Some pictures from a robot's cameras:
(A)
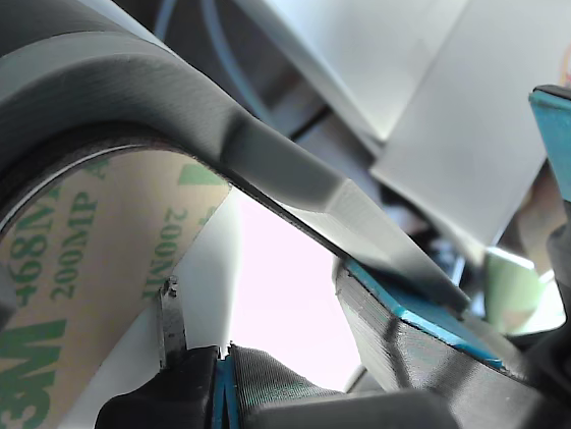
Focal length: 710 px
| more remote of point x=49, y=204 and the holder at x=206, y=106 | holder at x=206, y=106 |
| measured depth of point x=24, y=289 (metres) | 0.085 |
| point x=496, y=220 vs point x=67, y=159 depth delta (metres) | 0.212 |
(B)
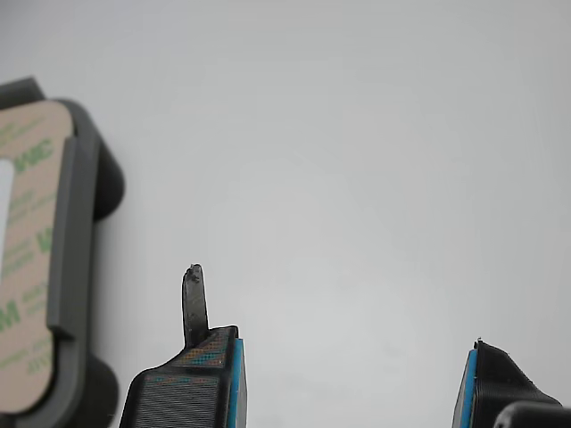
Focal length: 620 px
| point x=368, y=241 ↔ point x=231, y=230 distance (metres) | 0.069 |
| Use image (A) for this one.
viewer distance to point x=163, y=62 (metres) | 0.093 |
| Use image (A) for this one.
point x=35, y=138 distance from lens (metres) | 0.084 |
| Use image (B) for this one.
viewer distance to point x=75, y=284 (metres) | 0.251 |
